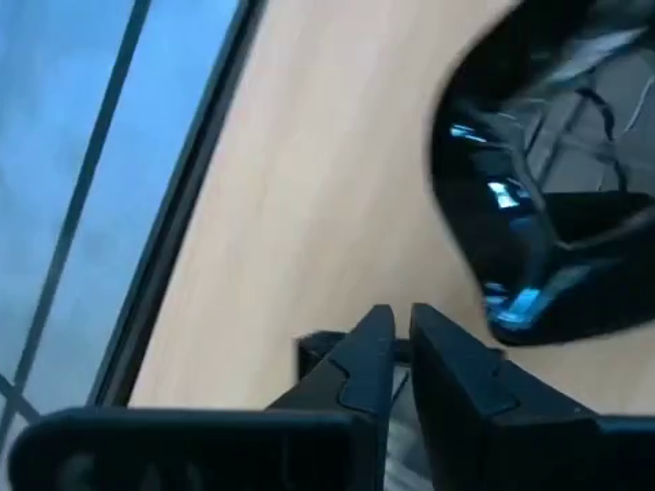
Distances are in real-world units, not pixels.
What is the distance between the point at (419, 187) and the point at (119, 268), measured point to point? Approx. 1.071 m
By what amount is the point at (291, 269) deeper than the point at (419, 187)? Approx. 0.024 m
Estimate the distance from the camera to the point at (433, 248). Approx. 0.156 m
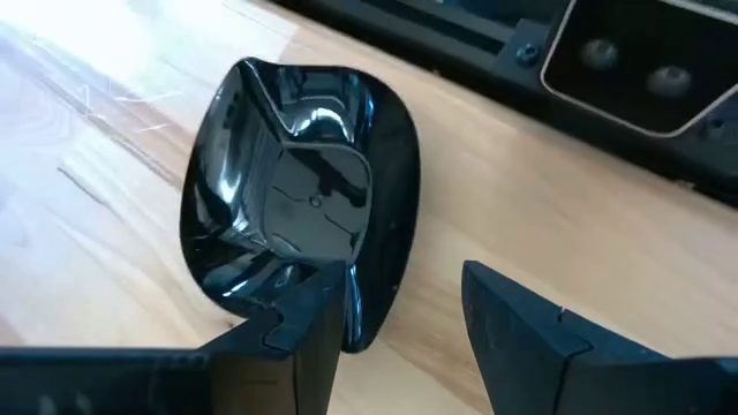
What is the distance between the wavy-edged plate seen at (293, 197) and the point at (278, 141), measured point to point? Approx. 0.024 m
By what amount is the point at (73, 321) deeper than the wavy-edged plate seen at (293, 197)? Approx. 0.027 m
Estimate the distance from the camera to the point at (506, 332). Approx. 0.076 m
